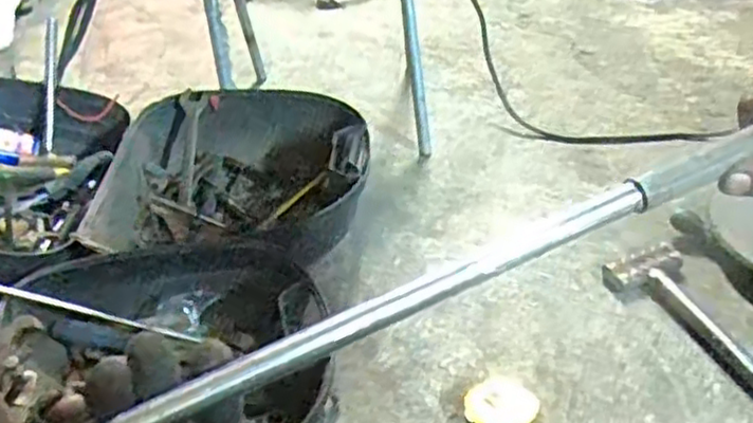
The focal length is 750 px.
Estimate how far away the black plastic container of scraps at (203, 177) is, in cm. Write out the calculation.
Edge pixels: (109, 166), (365, 185)
Real size ~ 39.0 cm
Apparent size = sqrt((365 - 109)**2 + (185 - 166)**2) = 257 px
Distance from the camera = focal length * real size / apparent size = 750 * 39.0 / 257 = 113.8 cm
